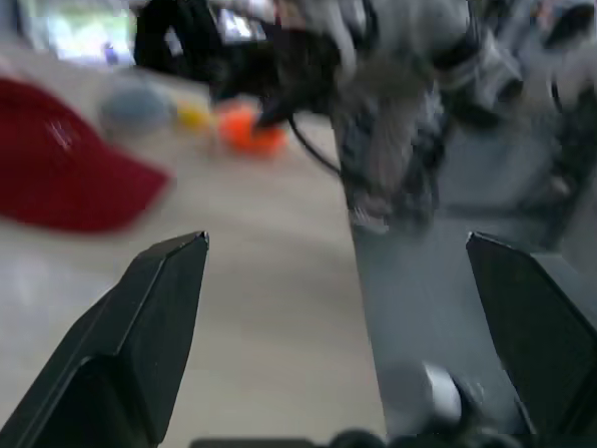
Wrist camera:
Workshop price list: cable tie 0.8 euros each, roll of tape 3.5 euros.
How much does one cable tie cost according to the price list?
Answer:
One cable tie costs 0.8 euros.
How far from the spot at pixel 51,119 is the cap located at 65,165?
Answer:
About 5.2 centimeters.
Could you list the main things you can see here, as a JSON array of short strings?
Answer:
["red cap", "pale tabletop", "bright orange object", "black gripper fingers", "robotic equipment in the background", "grey floor"]
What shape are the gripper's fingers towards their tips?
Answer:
Tapered and angular
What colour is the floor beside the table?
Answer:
The floor is grey.
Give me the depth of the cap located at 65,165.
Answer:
35.7 centimeters or so.
